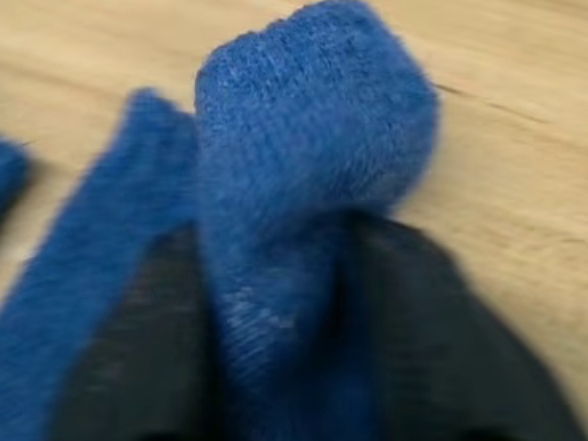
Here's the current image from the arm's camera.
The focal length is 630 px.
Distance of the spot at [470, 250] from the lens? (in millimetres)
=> It's about 116 millimetres away.
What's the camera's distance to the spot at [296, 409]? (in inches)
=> I'd say 3.2 inches.
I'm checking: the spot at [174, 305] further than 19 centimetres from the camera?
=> nope
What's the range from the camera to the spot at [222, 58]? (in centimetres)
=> About 9.0 centimetres.
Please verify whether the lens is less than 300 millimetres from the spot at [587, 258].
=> yep
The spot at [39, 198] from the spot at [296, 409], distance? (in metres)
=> I'd say 0.062 metres.
